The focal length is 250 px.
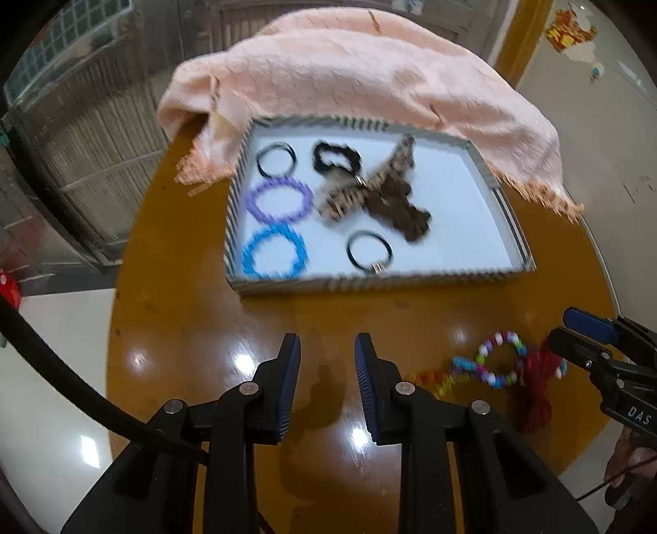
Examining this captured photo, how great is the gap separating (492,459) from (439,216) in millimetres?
277

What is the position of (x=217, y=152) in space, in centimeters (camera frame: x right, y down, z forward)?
(-13.5, -14.9, 25.7)

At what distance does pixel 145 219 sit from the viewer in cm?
24.0

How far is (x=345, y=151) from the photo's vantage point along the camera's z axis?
0.949ft

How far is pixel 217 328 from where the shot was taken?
0.656 ft

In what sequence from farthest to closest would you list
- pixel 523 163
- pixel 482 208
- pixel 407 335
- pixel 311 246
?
1. pixel 523 163
2. pixel 482 208
3. pixel 311 246
4. pixel 407 335

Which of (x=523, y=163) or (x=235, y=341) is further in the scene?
(x=523, y=163)

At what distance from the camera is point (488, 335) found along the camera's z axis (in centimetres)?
22.1

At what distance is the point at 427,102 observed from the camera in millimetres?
323

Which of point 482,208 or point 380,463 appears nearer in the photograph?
point 380,463

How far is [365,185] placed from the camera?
0.864 feet

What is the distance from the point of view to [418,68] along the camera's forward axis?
309 mm

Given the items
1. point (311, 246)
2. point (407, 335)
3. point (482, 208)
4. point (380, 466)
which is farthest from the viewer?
point (482, 208)

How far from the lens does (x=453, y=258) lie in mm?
253

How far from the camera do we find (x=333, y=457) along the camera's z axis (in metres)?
0.164

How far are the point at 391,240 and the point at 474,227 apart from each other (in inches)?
4.87

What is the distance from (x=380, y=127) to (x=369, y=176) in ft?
0.301

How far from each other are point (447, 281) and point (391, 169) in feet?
0.443

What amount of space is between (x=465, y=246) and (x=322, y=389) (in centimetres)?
21.9

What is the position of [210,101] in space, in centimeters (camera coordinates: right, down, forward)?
(-14.6, -21.4, 23.1)

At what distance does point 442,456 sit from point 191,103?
39.5 centimetres

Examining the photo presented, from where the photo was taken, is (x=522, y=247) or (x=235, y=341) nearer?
(x=235, y=341)

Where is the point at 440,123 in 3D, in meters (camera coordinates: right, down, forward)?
(0.192, -0.263, 0.348)
